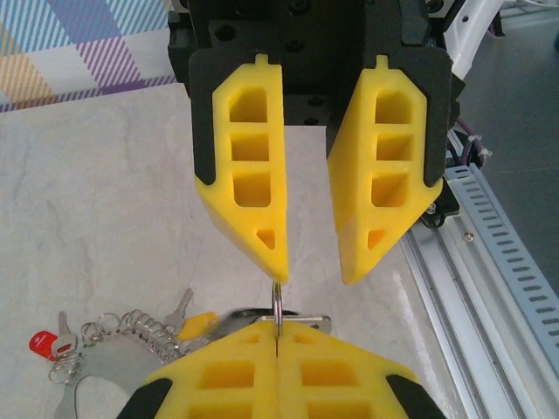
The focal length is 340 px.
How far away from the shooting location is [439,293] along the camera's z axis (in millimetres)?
355

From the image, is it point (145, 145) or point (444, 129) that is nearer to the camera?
point (444, 129)

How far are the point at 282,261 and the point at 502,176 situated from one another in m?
0.441

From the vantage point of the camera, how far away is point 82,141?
55.7 cm

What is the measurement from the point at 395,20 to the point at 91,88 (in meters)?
0.719

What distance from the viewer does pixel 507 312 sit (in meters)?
0.337

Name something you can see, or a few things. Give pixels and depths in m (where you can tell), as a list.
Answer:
- slotted metal rail (498, 253): 0.372 m
- yellow-tagged key (199, 325): 0.361 m
- keyring (61, 374)
- red-tagged key (39, 342): 0.369 m

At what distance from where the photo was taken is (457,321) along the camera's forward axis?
0.337 meters

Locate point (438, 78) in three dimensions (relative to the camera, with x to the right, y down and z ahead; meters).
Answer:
(0.046, -0.037, 0.096)

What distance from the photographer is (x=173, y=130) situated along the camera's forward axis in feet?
1.799

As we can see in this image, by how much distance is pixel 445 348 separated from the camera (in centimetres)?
32.4

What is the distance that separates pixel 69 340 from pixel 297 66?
1.274 feet

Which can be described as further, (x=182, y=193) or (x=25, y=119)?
(x=25, y=119)

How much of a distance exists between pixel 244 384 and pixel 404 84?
0.285 ft

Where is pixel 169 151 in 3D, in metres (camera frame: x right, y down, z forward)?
(-0.160, -0.090, 0.521)

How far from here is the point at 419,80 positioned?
9.6 centimetres

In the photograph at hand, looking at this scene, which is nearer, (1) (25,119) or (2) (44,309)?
(2) (44,309)

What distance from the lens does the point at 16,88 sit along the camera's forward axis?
0.649 m
